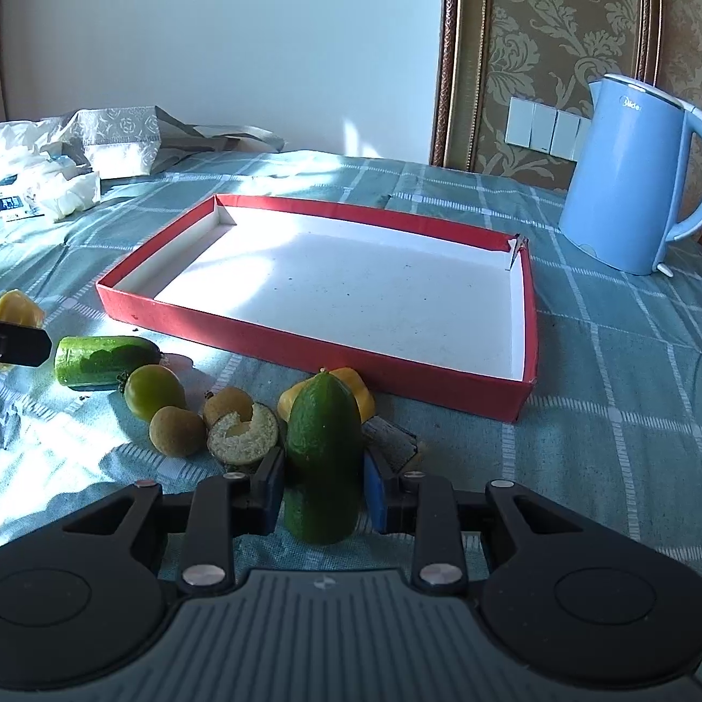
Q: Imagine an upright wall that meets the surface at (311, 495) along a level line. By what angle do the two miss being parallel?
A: Around 29°.
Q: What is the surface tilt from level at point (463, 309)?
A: Around 2°.
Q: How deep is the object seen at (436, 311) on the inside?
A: Around 3.1 centimetres.
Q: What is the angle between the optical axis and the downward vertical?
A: Around 47°.
